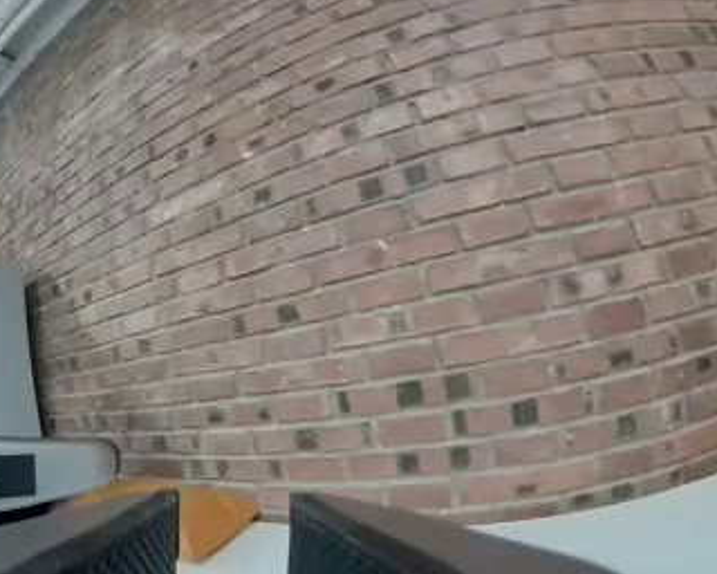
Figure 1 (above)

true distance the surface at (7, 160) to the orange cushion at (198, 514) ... 1536 millimeters
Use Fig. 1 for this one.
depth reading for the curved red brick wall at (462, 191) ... 593 millimeters
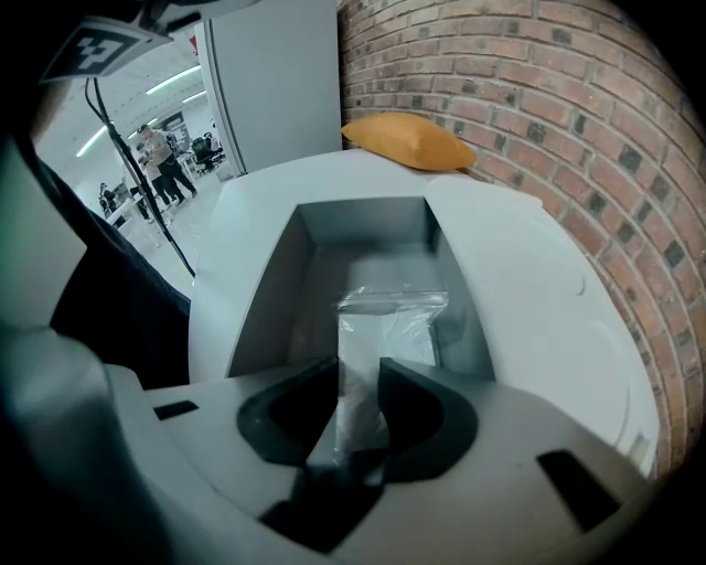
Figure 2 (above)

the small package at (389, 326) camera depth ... 120 millimeters
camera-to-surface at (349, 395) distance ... 104 millimeters
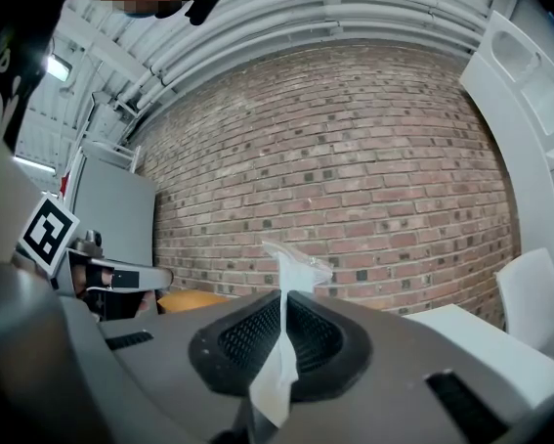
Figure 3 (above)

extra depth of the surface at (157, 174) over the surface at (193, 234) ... 220 millimeters
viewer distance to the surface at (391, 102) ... 497 millimeters
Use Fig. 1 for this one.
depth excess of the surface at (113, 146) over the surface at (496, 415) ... 189 millimeters
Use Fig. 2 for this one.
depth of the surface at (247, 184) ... 335 millimeters
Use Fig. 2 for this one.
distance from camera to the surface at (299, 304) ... 145 millimeters
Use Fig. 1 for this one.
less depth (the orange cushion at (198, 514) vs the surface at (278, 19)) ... the orange cushion at (198, 514)
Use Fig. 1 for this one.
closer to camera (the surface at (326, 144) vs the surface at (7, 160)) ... the surface at (326, 144)
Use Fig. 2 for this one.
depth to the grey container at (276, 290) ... 114 millimeters
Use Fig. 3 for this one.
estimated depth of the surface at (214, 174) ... 764 millimeters
